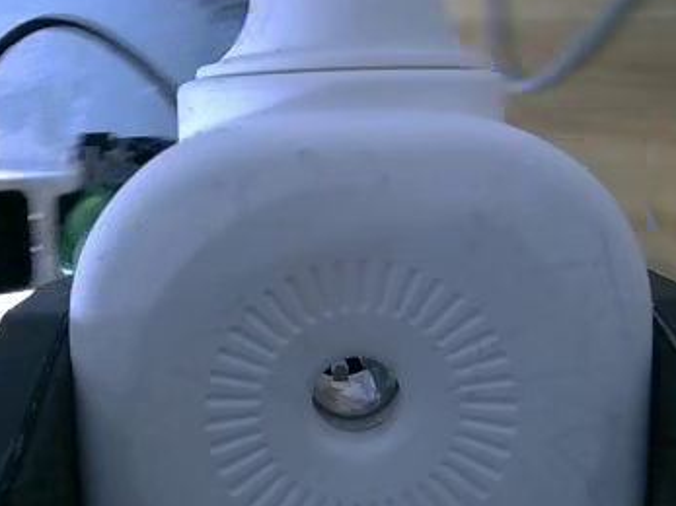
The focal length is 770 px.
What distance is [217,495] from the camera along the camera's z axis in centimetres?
7.4

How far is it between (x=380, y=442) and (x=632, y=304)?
0.090 ft

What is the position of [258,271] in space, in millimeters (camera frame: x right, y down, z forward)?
(-7, 2, 69)

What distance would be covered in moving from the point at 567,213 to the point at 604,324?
0.036 ft

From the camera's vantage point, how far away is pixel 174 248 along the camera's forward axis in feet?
0.223

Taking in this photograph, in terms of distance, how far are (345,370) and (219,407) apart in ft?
0.045

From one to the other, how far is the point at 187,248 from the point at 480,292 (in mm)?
27

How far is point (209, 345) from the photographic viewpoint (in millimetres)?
70

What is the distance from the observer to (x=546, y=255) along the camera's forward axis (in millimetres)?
72

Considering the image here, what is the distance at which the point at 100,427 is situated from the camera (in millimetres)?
71

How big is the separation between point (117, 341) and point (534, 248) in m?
0.039

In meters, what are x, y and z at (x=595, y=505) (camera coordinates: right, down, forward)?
(0.024, 0.024, 0.076)

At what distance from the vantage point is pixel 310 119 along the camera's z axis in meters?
0.070

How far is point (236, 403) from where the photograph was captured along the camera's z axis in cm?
7.2

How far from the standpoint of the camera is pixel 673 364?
0.243 ft

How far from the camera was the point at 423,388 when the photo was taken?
0.074 m

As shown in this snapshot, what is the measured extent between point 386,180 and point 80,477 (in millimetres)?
42

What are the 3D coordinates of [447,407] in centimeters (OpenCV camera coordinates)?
(1.0, 1.5, 7.4)
